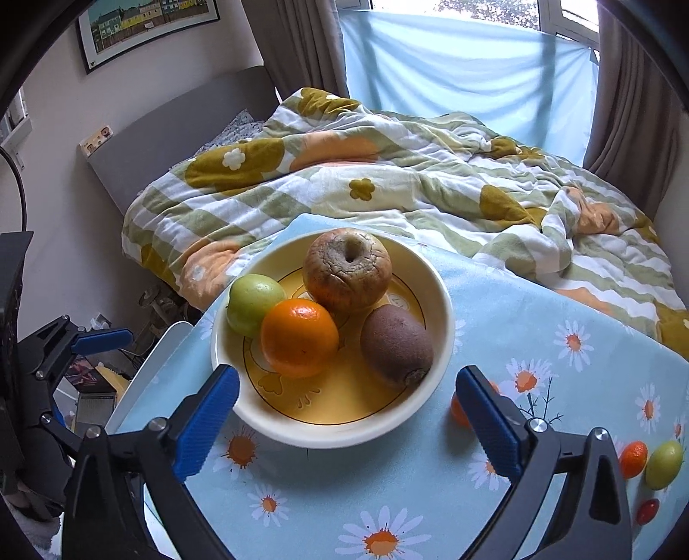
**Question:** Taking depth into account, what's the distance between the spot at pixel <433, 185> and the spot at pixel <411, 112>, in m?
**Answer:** Roughly 0.914 m in a straight line.

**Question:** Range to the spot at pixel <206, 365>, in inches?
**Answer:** Looks like 9.0 in.

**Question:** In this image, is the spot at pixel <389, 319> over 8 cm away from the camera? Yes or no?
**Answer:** Yes.

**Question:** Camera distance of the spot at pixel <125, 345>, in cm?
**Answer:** Looks like 16.1 cm.

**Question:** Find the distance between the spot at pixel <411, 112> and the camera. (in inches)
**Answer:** It's roughly 45.3 in from the lens.

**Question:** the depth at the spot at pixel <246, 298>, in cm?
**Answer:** Approximately 20.1 cm.

